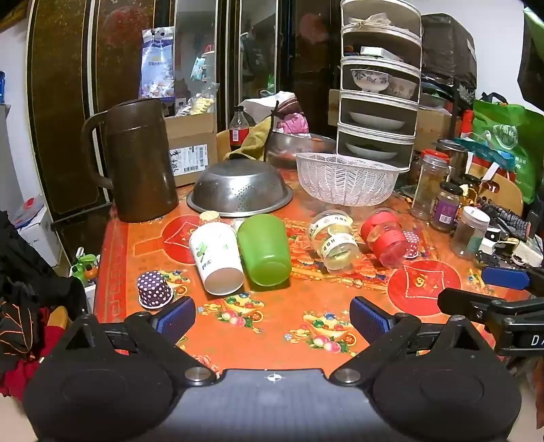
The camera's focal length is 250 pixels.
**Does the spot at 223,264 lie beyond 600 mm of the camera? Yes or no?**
No.

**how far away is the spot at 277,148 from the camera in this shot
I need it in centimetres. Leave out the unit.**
74.2

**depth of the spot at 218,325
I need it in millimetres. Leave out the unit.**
286

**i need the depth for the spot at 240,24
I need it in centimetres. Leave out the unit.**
86.4

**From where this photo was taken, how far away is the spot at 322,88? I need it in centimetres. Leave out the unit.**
125.3

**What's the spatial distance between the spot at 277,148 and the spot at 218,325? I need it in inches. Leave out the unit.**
23.7

